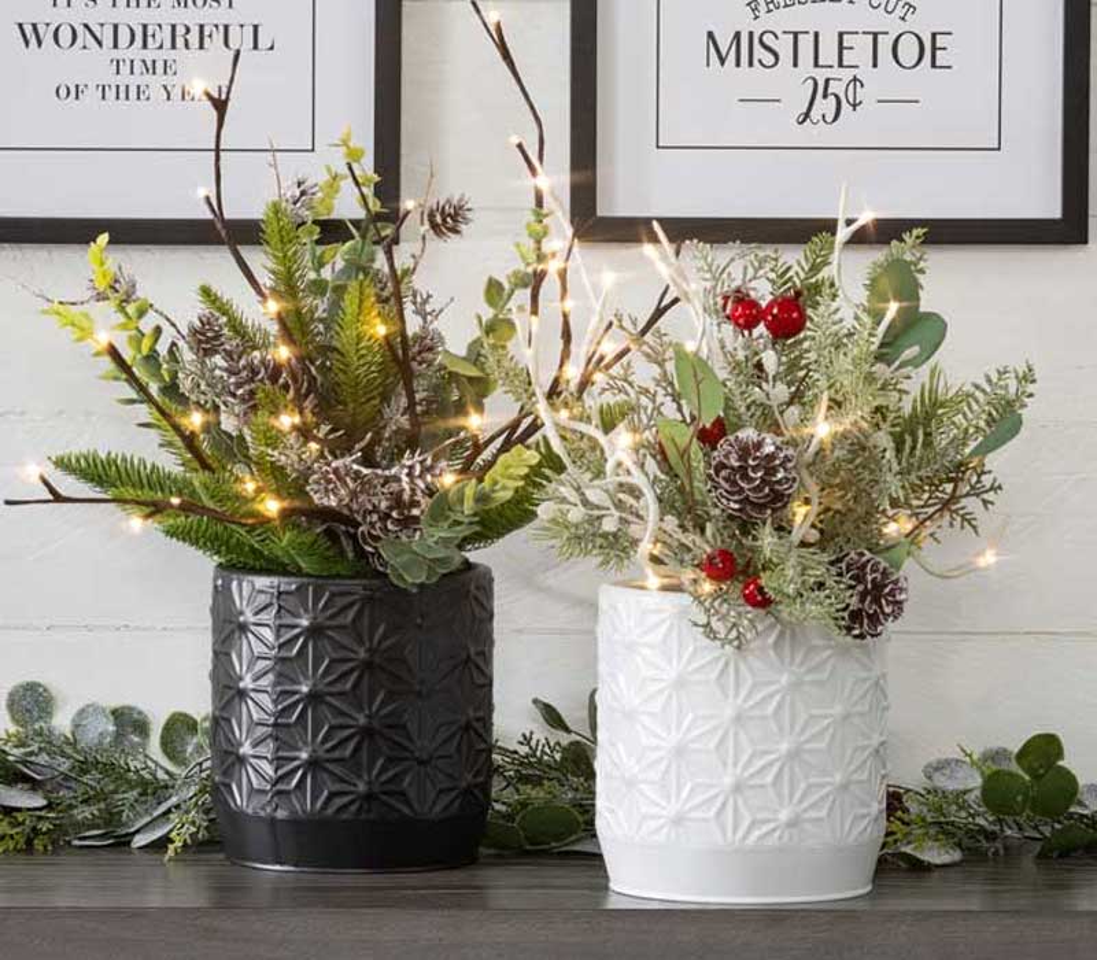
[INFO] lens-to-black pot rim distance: 4.7 feet.
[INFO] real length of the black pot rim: 0.5 feet.
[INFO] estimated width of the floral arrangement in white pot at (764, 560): 0.8 feet.
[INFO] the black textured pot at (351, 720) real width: 0.5 feet.
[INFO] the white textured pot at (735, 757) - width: 0.6 feet.
